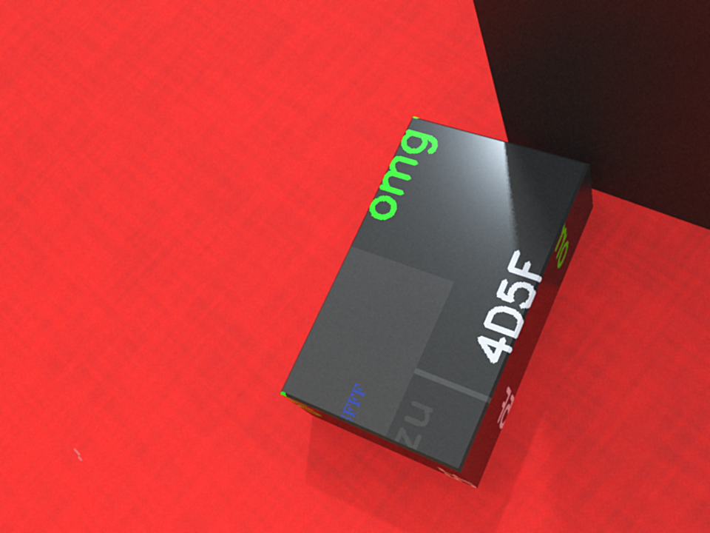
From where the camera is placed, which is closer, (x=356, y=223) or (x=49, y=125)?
(x=356, y=223)

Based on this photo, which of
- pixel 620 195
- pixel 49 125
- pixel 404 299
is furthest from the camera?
pixel 49 125

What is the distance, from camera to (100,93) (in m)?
0.35

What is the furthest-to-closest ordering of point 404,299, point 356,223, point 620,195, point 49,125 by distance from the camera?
point 49,125, point 356,223, point 620,195, point 404,299

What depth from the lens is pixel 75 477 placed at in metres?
0.29

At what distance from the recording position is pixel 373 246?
0.854ft

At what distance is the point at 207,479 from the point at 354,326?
7.5cm

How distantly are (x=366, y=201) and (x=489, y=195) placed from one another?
0.06 m

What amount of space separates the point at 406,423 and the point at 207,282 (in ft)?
0.34

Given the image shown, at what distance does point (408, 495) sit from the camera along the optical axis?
261 mm

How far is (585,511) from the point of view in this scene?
246 millimetres

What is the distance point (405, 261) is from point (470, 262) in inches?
0.74

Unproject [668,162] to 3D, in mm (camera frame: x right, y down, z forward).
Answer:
(86, -29, 241)

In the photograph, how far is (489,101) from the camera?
30.3 cm

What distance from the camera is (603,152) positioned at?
255mm

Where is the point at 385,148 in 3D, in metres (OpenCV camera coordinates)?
(0.011, -0.041, 0.308)

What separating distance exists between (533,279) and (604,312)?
35 millimetres

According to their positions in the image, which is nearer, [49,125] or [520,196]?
[520,196]

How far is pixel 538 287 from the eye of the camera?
0.24 m

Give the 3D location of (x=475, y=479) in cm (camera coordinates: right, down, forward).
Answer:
(3.4, 6.0, 25.0)

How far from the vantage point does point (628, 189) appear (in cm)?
26.8

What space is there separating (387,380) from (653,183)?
0.10 metres
